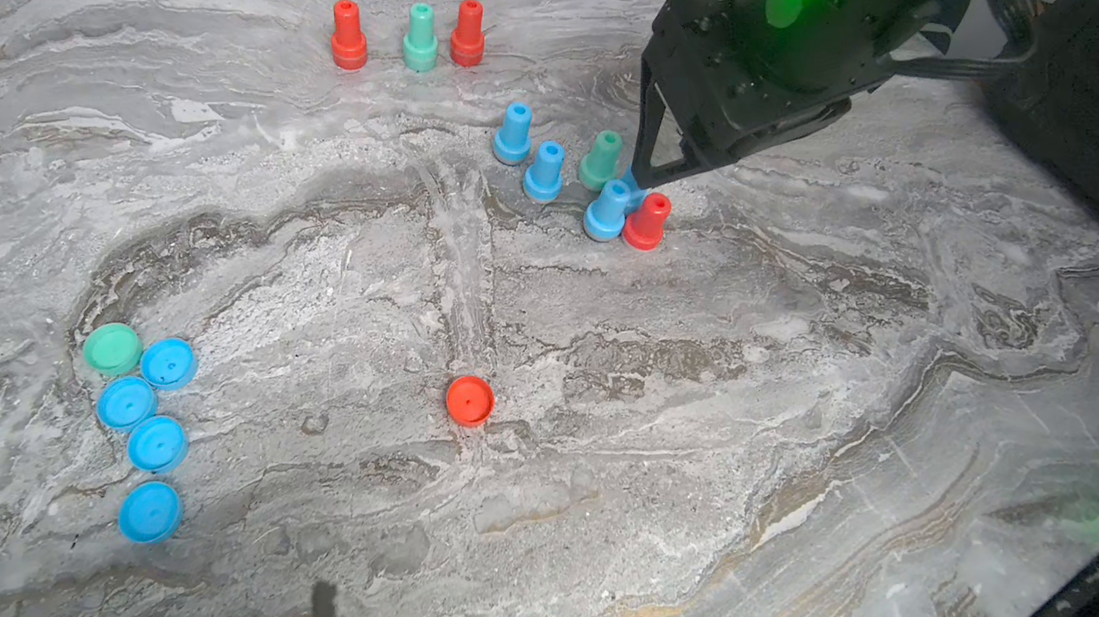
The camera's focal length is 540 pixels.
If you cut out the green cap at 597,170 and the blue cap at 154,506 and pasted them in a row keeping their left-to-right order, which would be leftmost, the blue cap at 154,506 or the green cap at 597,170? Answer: the blue cap
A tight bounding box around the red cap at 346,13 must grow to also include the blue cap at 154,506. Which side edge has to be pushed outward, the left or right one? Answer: left
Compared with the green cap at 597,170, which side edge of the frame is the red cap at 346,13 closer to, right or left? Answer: left
